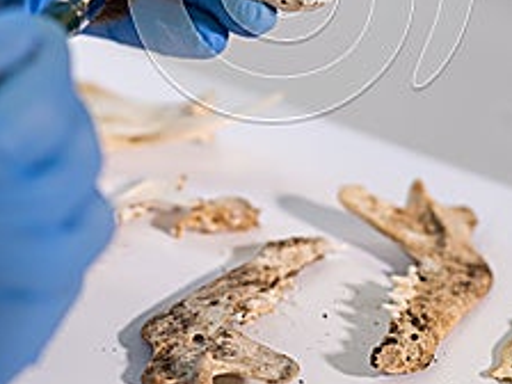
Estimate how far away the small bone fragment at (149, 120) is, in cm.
93.1
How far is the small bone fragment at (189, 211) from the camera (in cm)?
88.6
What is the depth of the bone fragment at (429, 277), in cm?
86.0
